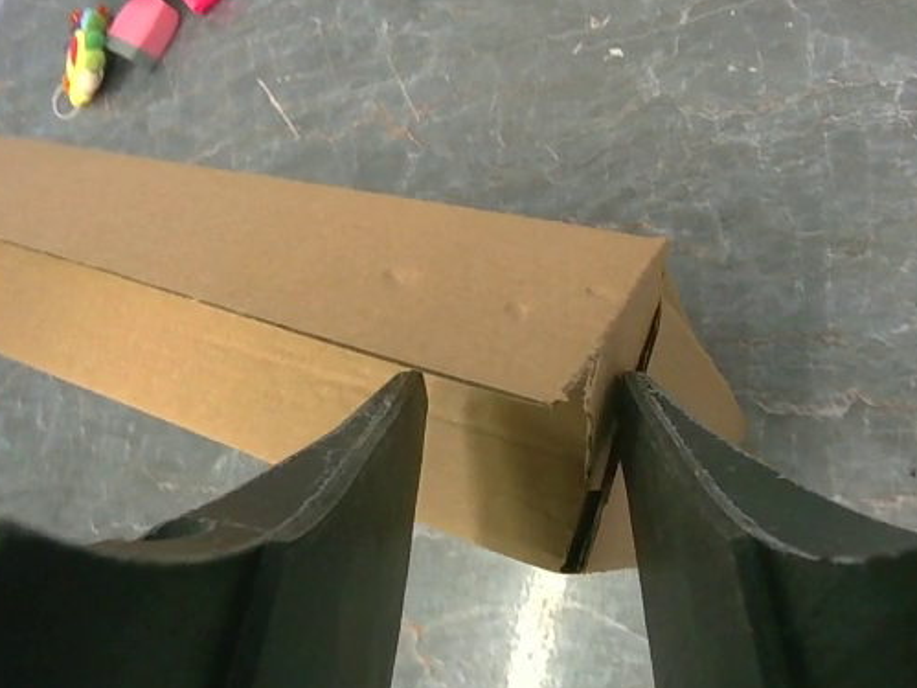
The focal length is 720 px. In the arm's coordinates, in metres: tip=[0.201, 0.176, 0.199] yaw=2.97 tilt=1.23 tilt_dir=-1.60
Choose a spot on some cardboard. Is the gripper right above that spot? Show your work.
Cardboard: pixel (89, 291)
Spot straight below the gripper: (520, 389)
Error right in the picture ≈ -0.148 m
Error up in the picture ≈ 0.044 m
Picture right, in the arm's axes = (cos(yaw), sin(yaw)) = (cos(2.97), sin(2.97)) = (-0.985, 0.171)
Picture up, in the arm's axes = (-sin(yaw), cos(yaw)) = (-0.171, -0.985)
Move = error right · picture right + error up · picture up = -0.148 · (-0.985, 0.171) + 0.044 · (-0.171, -0.985) = (0.138, -0.069) m
Target = tip + move = (0.201, 0.176) + (0.138, -0.069) = (0.339, 0.107) m
Length of the move = √(0.138² + (-0.069)²) = 0.154 m
Lined up (within 0.02 m)? 0.154 ≥ 0.02, so no
